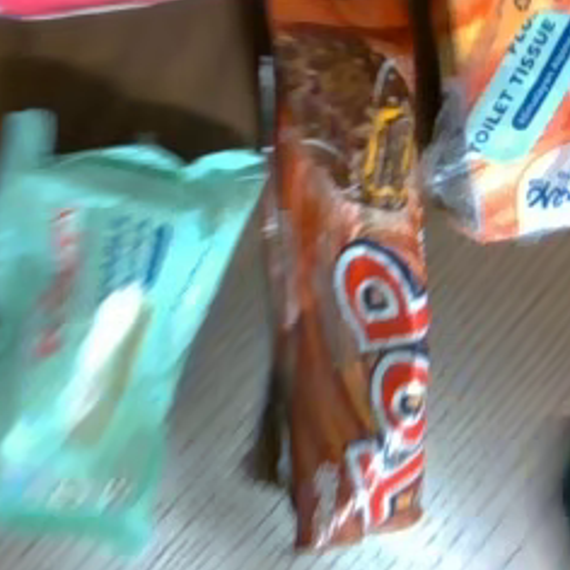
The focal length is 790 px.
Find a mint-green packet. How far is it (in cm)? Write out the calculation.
Position in the image: (109, 228)
Edges: (4, 527), (126, 145)
Span in pixels = √((126 - 4)² + (527 - 145)²) = 401 px
Actual span ≈ 10.9 cm
Depth = focal length · actual span / span in pixels = 790 · 10.9 / 401 = 21.5 cm
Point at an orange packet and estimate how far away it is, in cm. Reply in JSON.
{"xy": [544, 155], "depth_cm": 21.4}
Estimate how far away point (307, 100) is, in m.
0.22
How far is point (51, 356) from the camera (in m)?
0.20
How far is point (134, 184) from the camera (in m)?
0.20
